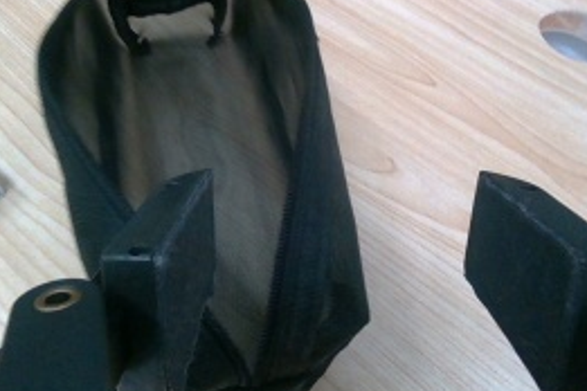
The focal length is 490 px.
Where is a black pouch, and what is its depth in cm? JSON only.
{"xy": [183, 88], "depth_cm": 25.1}
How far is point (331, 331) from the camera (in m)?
0.13
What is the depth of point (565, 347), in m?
0.07
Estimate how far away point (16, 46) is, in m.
0.26
